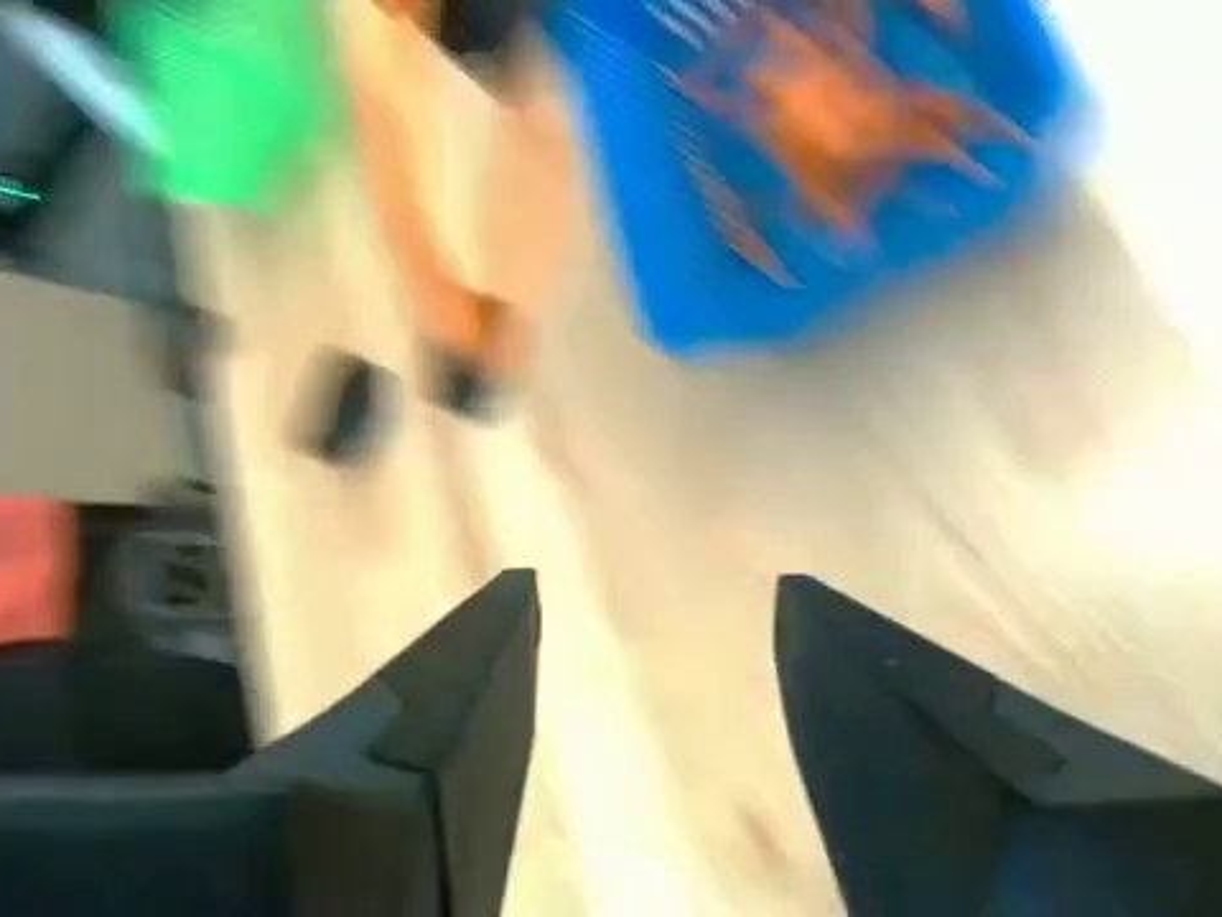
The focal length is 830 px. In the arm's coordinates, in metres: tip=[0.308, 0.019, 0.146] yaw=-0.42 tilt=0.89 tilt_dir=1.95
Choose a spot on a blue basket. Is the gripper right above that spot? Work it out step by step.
Blue basket: at (986, 72)
Where the gripper would land: (996, 626)
Offset right in the picture: about 0.016 m
Offset up in the picture: about 0.152 m
Picture right, in the arm's axes = (cos(yaw), sin(yaw)) = (cos(-0.42), sin(-0.42)) = (0.913, -0.408)
Picture up, in the arm's axes = (-sin(yaw), cos(yaw)) = (0.408, 0.913)
Move = offset right * picture right + offset up * picture up = 0.016 * (0.913, -0.408) + 0.152 * (0.408, 0.913) = (0.077, 0.132) m
Goal = tip + move = (0.308, 0.019) + (0.077, 0.132) = (0.385, 0.151) m
Length of the move = sqrt(0.077^2 + 0.132^2) = 0.153 m
Lined up (within 0.02 m)? 0.153 >= 0.02, so no
